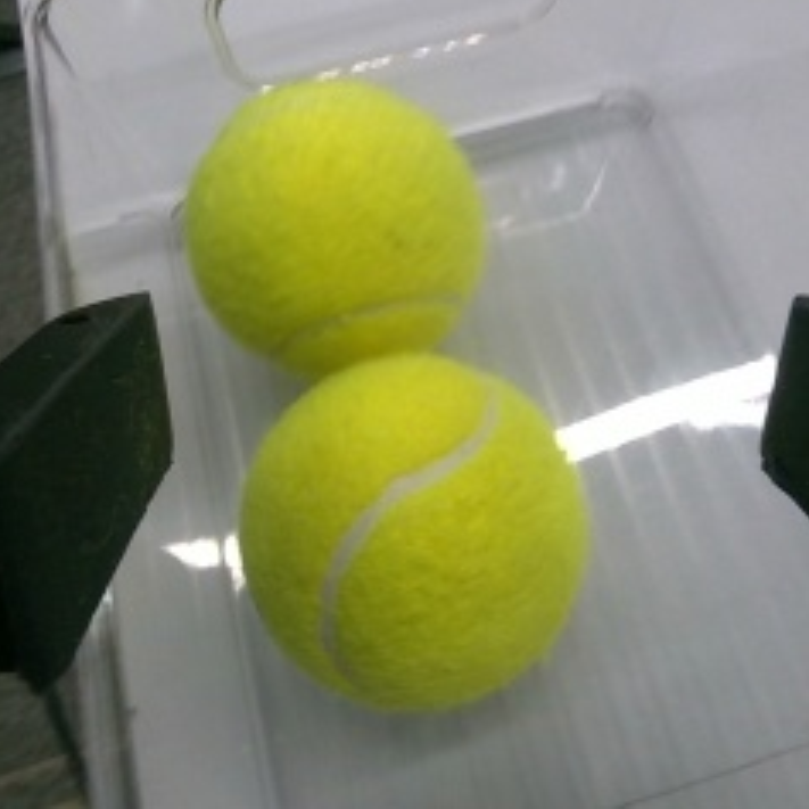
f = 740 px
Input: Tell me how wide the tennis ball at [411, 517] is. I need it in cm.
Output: 6.7 centimeters
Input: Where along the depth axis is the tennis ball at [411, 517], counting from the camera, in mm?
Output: 127 millimeters
